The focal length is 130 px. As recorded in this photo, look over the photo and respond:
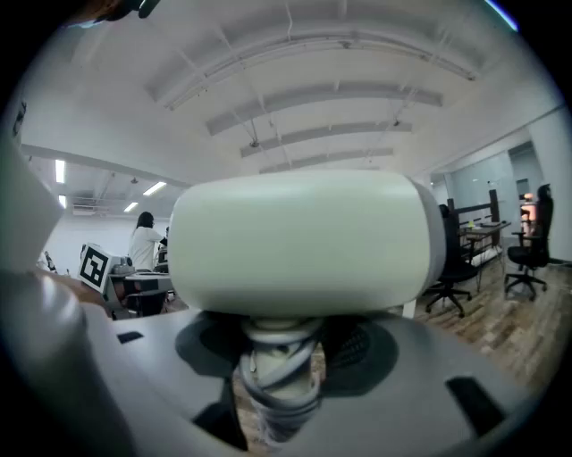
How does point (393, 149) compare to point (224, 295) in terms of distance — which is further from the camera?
point (393, 149)

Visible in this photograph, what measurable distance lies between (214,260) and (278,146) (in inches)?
181.85

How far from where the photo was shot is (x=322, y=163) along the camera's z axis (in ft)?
16.83

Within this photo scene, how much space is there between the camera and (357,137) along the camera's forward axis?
145.64 inches

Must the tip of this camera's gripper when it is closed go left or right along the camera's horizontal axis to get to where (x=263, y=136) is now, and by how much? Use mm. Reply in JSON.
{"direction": "left", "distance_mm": 701}

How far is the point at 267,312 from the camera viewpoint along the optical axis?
0.05 metres

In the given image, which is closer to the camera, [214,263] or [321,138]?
[214,263]

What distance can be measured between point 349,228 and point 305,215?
1.5 cm

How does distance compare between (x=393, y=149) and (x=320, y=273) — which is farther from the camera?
(x=393, y=149)

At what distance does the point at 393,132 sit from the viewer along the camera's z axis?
3.19 m

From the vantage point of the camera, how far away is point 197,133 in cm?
241.3

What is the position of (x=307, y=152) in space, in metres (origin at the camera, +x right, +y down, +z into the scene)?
(0.750, -2.930, 4.562)

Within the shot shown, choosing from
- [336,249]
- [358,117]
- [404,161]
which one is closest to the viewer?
[336,249]

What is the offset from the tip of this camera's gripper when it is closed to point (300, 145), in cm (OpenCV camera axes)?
(44.3, -292.9, 394.3)

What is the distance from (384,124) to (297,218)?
5332 millimetres

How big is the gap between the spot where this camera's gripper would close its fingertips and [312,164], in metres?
5.77

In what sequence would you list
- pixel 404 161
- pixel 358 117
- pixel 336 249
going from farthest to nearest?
pixel 404 161 > pixel 358 117 > pixel 336 249

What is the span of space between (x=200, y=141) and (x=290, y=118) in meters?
2.29

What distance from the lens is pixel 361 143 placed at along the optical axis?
4042mm

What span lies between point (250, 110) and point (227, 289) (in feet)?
11.46

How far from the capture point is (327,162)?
496.2cm

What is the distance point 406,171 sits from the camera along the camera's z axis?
12.979 ft

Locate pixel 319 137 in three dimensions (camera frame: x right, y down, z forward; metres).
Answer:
(0.965, -2.829, 3.562)

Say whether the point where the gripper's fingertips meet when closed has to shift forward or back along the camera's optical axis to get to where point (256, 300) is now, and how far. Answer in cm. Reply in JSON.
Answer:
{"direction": "back", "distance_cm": 5.9}

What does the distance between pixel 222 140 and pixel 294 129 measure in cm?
206.4

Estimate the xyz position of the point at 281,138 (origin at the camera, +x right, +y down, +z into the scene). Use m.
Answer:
(-0.201, -2.816, 3.642)

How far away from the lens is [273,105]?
221.9 centimetres
